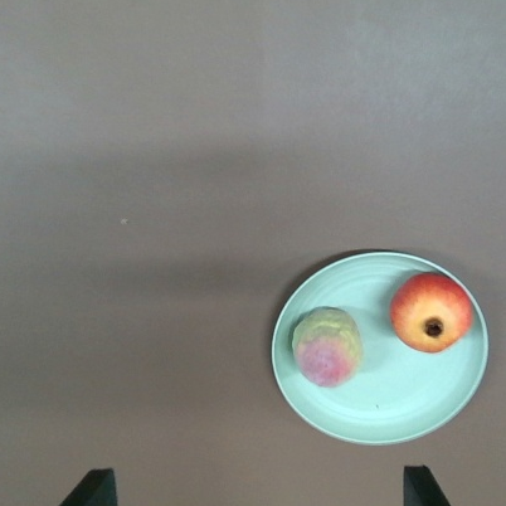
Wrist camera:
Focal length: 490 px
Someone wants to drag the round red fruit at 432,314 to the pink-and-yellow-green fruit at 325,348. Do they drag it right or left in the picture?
left
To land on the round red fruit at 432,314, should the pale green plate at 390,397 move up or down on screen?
up
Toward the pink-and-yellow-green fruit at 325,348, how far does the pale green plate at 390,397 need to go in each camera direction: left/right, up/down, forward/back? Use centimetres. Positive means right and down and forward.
(-8.1, -6.5, -8.2)
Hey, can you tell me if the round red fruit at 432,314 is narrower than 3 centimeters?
Nope
